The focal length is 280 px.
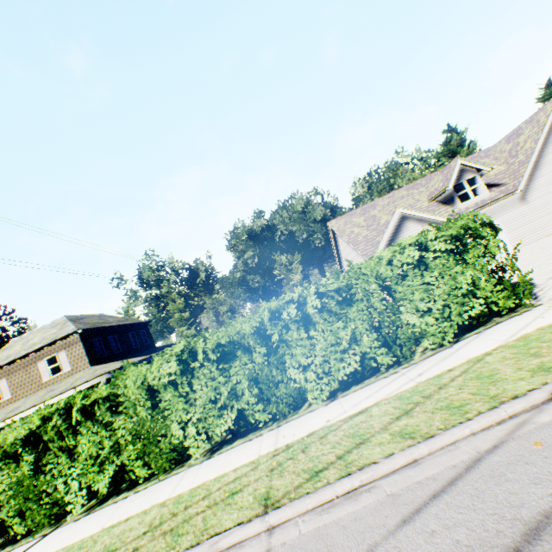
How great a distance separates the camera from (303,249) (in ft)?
215

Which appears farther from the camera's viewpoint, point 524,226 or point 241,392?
point 524,226

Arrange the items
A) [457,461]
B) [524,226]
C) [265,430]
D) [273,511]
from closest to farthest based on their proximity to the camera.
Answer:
[457,461] → [273,511] → [265,430] → [524,226]

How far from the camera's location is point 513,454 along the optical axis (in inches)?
139

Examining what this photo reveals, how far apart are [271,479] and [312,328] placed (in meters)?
3.80

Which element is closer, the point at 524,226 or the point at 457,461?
the point at 457,461

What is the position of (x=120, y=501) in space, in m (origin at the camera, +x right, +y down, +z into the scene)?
(-4.16, 6.02, 7.37)

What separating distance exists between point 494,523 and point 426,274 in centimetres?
607

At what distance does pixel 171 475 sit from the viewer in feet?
24.6

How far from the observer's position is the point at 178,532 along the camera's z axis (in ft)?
16.1

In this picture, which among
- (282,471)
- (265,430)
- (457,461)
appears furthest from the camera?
(265,430)

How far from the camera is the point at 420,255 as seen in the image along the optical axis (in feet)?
26.5

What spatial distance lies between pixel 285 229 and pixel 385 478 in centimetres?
6005

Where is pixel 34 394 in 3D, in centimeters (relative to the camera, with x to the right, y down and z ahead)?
(-1780, 875, 2038)

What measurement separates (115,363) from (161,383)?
53.3ft

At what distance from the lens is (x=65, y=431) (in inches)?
316

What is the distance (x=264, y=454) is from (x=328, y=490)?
2.44 meters

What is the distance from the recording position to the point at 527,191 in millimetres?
17859

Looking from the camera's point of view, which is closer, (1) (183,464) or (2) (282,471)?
(2) (282,471)

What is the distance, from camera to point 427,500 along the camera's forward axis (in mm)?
3467

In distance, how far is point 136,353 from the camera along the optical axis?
26.4m

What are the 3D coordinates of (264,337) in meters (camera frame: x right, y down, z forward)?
(-0.34, 1.81, 8.09)

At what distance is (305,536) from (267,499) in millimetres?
1087
